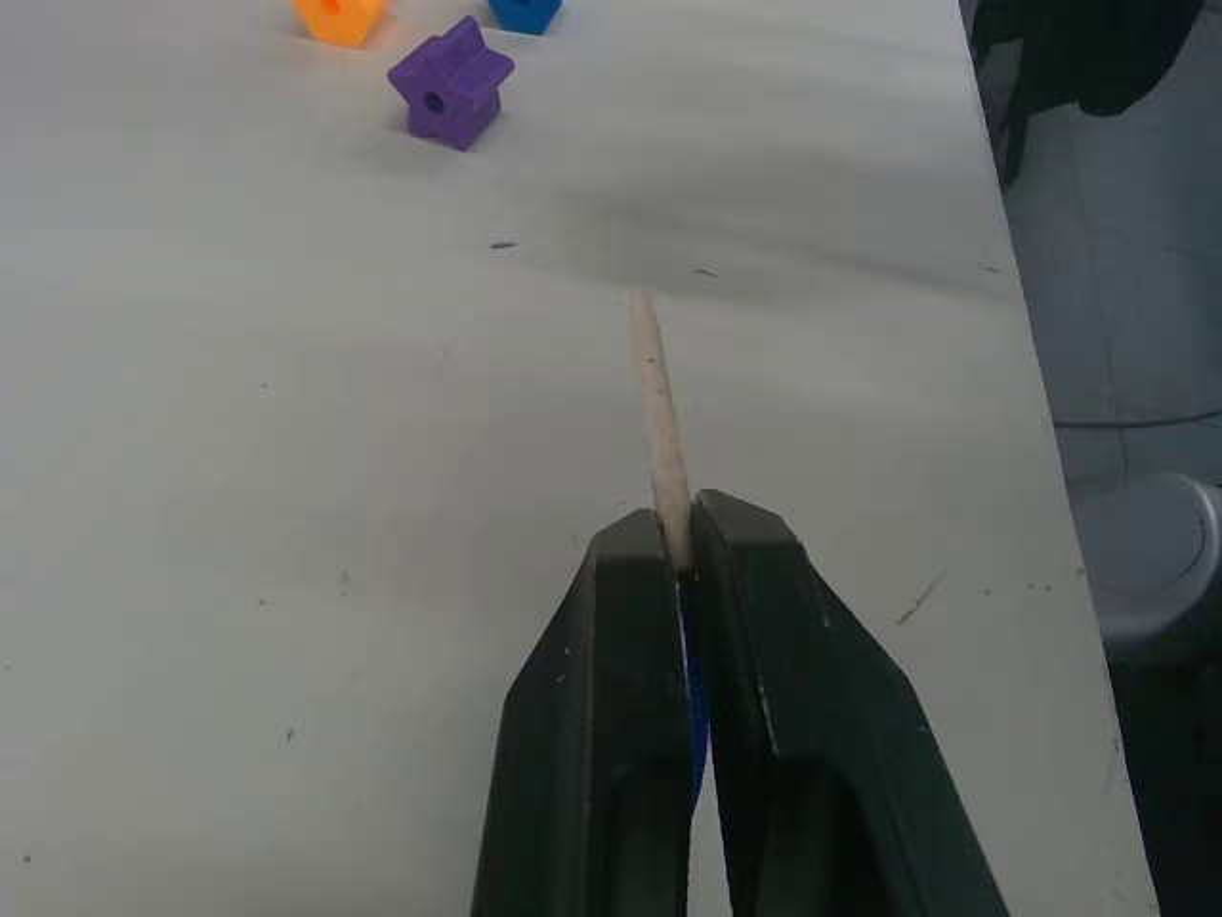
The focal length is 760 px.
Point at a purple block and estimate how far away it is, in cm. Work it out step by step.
Pixel: (451, 85)
Endpoints: (407, 129), (494, 51)
Size in pixels = √((494 − 407)² + (129 − 51)²) = 117 px
Physical size ≈ 3.9 cm
Distance = focal length × physical size / size in pixels = 760 × 3.9 / 117 = 25.3 cm
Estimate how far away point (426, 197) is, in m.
0.243
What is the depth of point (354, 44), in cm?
28.6
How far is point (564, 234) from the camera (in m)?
0.235
